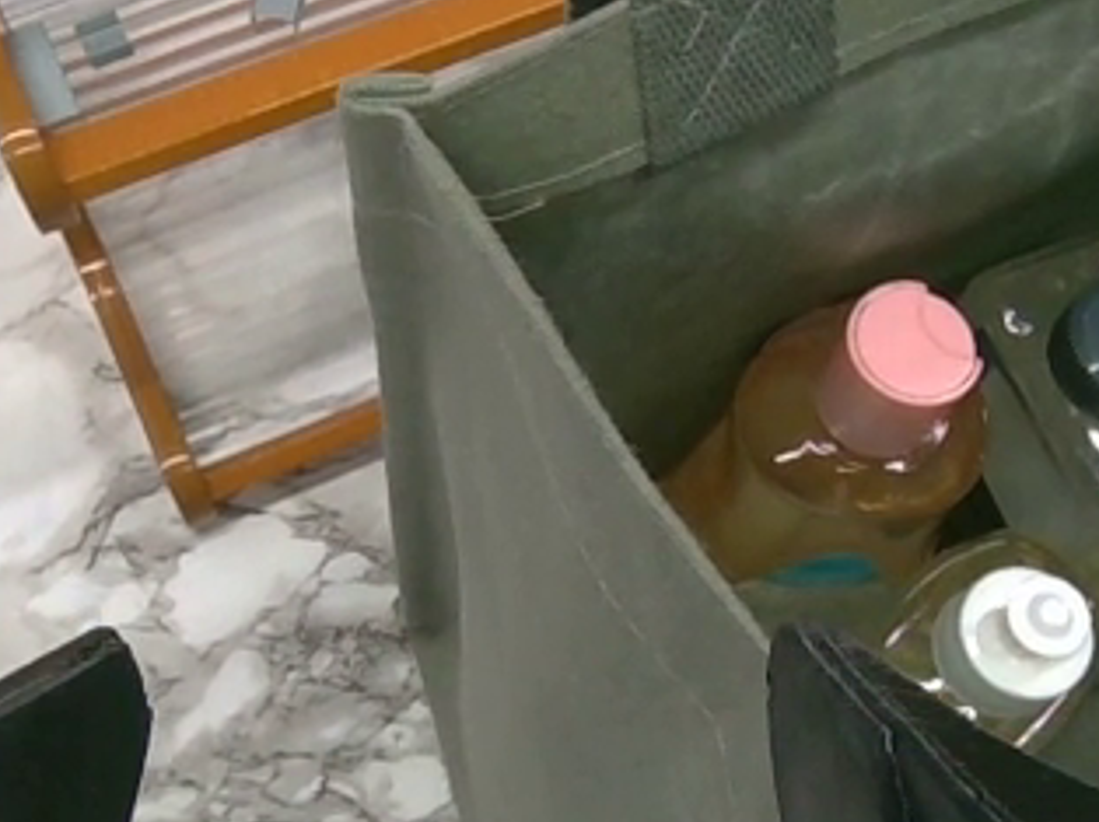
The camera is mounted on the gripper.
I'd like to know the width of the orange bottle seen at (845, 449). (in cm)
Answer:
Around 6.0 cm
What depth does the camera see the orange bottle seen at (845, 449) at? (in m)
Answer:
Around 0.322 m
